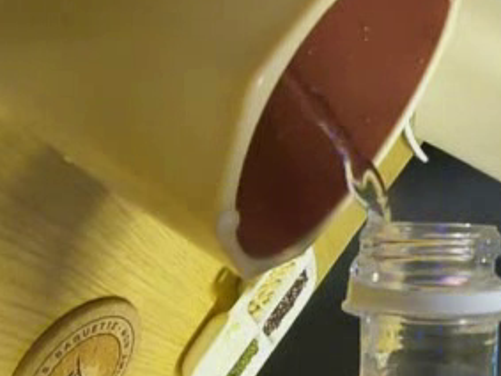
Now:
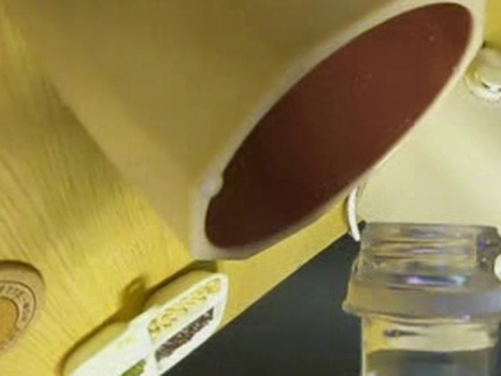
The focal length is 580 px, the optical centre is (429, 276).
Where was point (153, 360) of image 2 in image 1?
[263, 337]
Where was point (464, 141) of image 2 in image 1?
[495, 41]
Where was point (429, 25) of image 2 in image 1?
out of view
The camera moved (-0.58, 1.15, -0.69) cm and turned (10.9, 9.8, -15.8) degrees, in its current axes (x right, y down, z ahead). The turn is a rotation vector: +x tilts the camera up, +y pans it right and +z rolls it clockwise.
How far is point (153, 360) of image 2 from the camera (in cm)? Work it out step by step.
In image 1: (263, 337)
Lens distortion: too large to triangulate
Depth by eye ~ 37.2 cm
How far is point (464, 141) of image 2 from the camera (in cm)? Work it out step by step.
In image 1: (495, 41)
Lens distortion: too large to triangulate
Depth by eye ~ 42.4 cm
